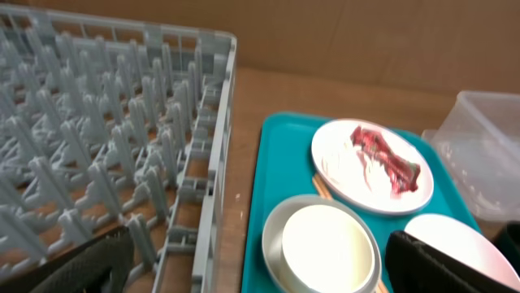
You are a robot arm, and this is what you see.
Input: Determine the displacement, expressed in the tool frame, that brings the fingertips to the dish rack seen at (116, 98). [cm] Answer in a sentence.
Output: The hand-frame displacement from the fingertips to the dish rack seen at (116, 98) is 20.9 centimeters to the left, 3.0 centimeters down and 30.0 centimeters forward.
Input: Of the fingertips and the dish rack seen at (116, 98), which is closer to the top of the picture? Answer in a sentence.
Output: The dish rack seen at (116, 98) is nearer the top of the picture than the fingertips.
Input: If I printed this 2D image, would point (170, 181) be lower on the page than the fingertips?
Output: No.
